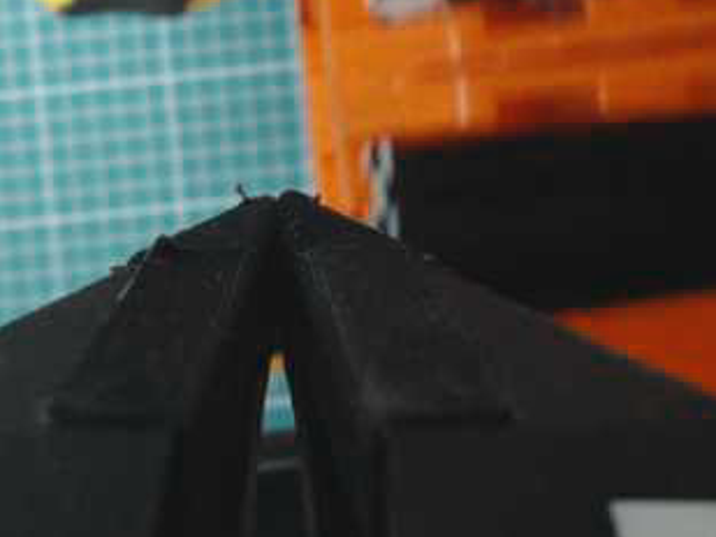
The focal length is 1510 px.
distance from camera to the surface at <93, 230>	56.6 centimetres
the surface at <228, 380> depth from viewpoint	11.2 centimetres
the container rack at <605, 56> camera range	29.1 centimetres
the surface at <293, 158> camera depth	57.2 centimetres
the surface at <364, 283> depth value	11.7 centimetres
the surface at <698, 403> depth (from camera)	9.1 centimetres
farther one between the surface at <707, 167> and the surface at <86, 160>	the surface at <86, 160>
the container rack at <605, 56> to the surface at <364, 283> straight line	18.5 centimetres
